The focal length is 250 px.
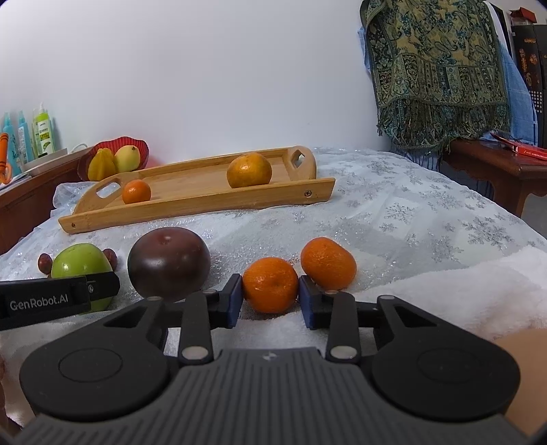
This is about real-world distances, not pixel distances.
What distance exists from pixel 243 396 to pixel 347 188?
0.302m

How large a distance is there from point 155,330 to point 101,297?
4.05 inches

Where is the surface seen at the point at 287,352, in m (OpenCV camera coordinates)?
(0.004, 0.034, 0.058)

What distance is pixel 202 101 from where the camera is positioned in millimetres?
690

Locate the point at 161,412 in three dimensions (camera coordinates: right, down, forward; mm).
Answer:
(-21, 37, 35)

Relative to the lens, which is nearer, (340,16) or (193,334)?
(193,334)

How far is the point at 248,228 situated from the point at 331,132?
610 millimetres

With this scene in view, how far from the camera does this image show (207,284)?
0.602 ft

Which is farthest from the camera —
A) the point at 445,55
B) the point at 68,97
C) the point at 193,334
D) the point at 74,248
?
the point at 68,97

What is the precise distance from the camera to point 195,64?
639 mm

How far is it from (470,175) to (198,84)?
0.807m

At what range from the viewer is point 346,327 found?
71 mm

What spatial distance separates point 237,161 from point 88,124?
76.4 centimetres

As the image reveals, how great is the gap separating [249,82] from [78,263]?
0.687 m

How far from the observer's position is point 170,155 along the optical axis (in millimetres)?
752

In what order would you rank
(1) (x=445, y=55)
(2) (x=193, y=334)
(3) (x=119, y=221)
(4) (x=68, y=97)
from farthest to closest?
(4) (x=68, y=97)
(1) (x=445, y=55)
(3) (x=119, y=221)
(2) (x=193, y=334)

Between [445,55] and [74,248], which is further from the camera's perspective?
[445,55]

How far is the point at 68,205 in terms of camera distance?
432 mm

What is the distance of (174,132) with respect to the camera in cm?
72.2

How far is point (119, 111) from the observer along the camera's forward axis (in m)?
0.675

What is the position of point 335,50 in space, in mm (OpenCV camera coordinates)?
(197, -514, 637)

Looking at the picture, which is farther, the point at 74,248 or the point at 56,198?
the point at 56,198

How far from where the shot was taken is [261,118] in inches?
28.44
